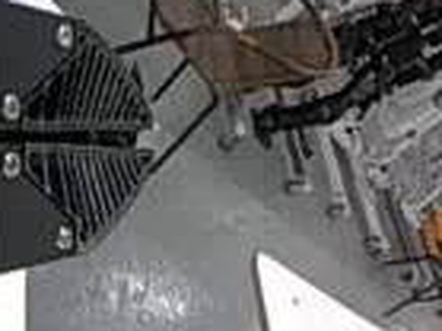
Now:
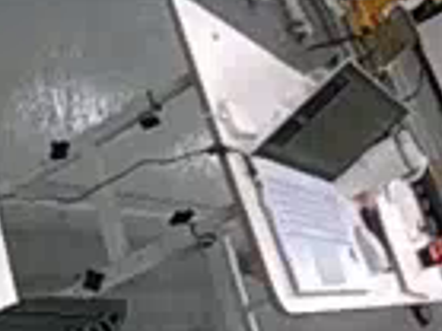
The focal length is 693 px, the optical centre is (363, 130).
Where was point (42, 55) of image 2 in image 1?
[121, 273]
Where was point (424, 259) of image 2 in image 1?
out of view
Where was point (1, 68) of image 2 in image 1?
[79, 286]
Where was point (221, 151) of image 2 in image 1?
out of view
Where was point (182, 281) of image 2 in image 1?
out of view
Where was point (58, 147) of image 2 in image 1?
out of view
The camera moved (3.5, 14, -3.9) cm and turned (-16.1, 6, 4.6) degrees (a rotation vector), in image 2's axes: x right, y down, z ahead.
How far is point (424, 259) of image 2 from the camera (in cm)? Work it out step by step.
Match in image 1: out of view, so can't triangulate
Depth ≈ 194.7 cm
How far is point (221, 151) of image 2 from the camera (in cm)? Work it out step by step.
Match in image 1: out of view, so can't triangulate
Depth ≈ 107.5 cm
